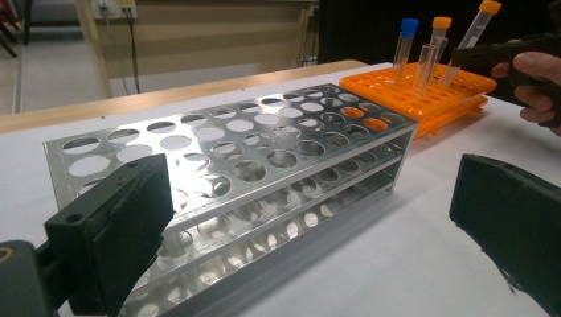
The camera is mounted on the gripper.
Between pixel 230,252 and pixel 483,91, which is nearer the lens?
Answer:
pixel 230,252
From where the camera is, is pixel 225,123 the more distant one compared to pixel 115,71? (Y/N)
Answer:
N
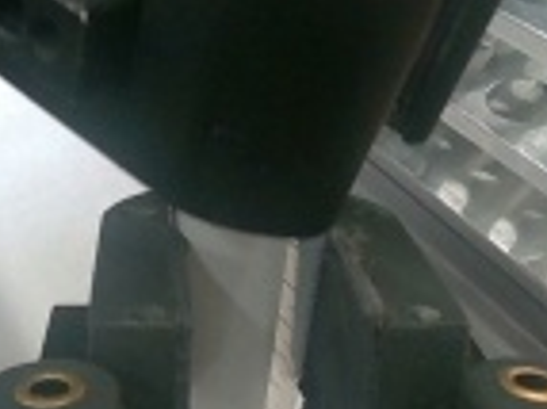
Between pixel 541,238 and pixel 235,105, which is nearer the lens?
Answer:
pixel 235,105
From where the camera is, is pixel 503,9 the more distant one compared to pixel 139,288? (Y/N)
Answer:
Y
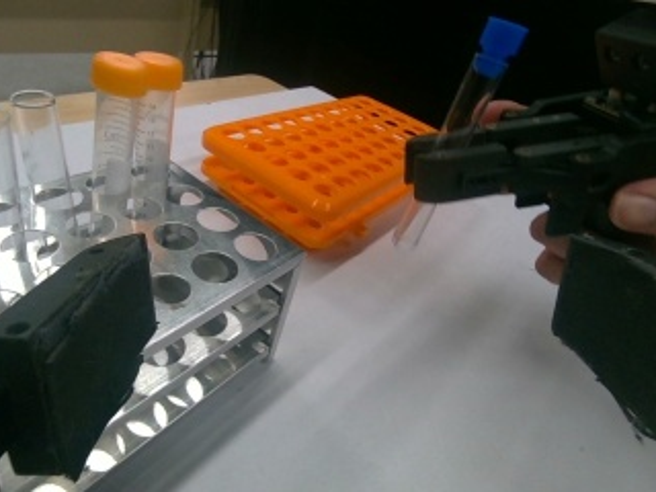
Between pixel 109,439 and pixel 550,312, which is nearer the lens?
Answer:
pixel 109,439
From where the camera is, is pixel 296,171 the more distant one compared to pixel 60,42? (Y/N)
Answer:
N
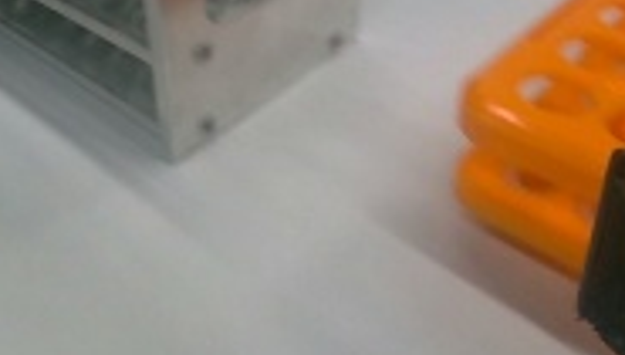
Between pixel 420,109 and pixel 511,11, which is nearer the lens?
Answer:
pixel 420,109
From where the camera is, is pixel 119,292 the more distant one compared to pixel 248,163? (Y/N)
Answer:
N
